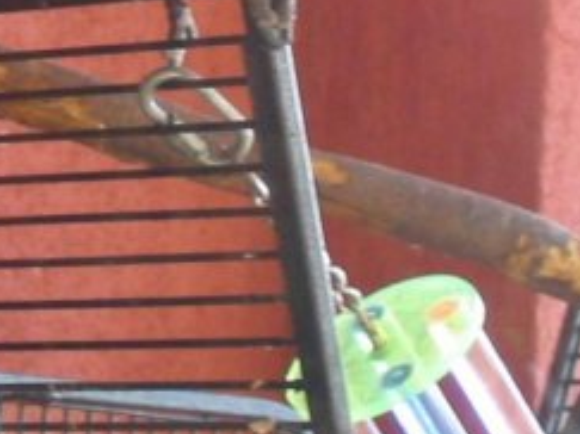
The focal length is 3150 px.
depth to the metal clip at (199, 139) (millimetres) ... 1003
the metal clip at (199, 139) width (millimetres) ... 22
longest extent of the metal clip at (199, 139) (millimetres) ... 52
